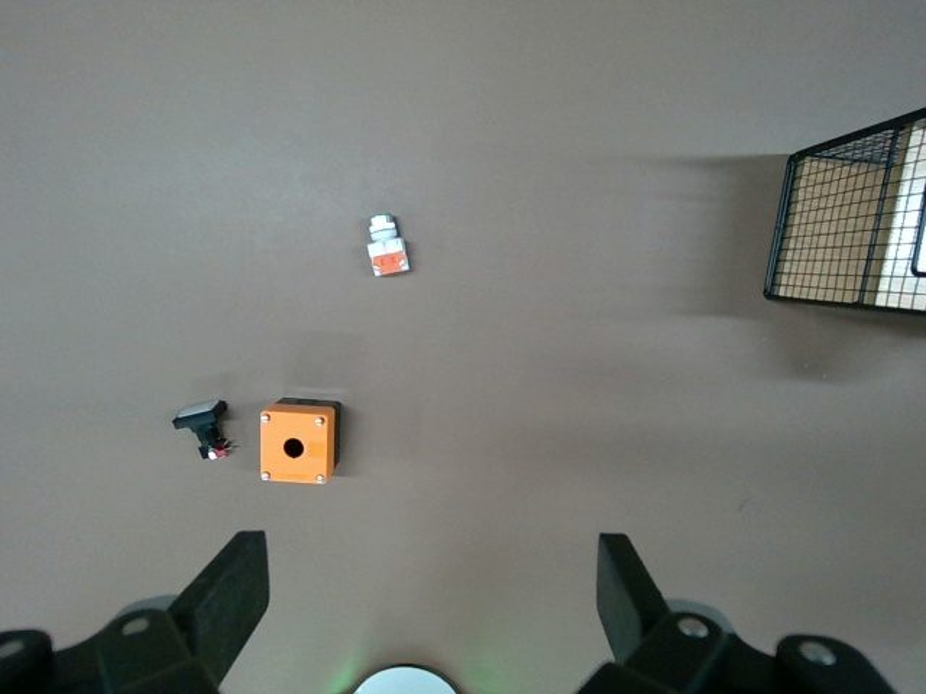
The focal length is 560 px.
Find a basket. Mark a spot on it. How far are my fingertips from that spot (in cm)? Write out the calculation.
Where the fingertips would meet: pixel (432, 564), depth ≈ 16.4 cm
Basket: pixel (854, 219), depth ≈ 49.9 cm
Forward = object depth − fingertip depth = 49.9 − 16.4 = 33.5 cm
Right of the fingertips ≈ 35.8 cm
Down from the fingertips ≈ -18.3 cm
Straight-line distance = √(forward² + right² + down²) = √(33.5² + 35.8² + (-18.3)²) = 52.3 cm
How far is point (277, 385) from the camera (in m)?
0.647
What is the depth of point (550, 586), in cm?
68.4
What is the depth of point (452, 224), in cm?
61.8
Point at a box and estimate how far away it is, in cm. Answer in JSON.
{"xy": [298, 441], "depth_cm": 60.1}
